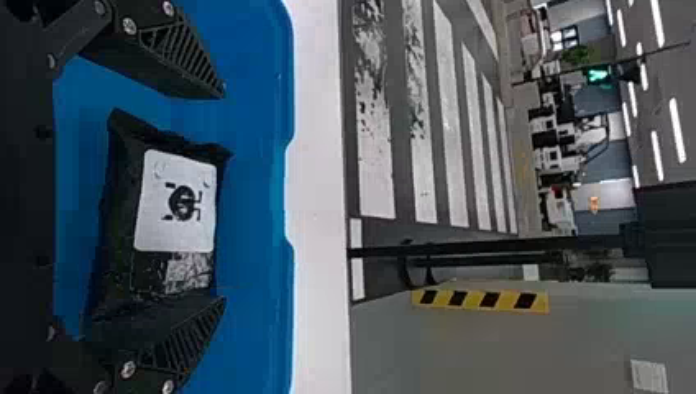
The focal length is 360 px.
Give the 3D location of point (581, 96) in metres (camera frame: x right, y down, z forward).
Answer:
(4.196, -1.826, 6.474)

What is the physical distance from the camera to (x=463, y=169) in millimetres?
3701

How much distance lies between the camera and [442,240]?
2.946 metres

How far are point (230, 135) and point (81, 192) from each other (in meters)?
0.113

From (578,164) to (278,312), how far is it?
24.671ft

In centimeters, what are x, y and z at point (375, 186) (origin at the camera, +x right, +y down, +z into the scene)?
(13.1, -5.5, 211.7)

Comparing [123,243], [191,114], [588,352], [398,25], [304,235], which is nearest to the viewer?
[123,243]

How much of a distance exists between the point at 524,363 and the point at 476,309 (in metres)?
0.351

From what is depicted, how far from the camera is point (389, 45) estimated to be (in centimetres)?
253.6

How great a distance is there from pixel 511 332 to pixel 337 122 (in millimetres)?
1893

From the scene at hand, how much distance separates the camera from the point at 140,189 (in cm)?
22.7

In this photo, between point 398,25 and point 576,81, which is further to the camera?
point 576,81

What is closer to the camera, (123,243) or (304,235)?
(123,243)

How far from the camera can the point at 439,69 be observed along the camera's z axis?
3426mm

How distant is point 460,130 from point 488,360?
8.061ft

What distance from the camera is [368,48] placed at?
2.252 meters

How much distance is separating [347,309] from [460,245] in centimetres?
104.2

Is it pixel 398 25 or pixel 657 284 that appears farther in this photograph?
pixel 398 25

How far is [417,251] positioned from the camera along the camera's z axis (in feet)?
4.977

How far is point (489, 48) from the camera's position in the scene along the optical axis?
570.9 cm

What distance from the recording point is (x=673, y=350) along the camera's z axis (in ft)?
5.008

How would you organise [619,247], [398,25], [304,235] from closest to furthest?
[304,235]
[619,247]
[398,25]

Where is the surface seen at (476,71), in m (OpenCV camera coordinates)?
(1.659, -1.665, 4.752)
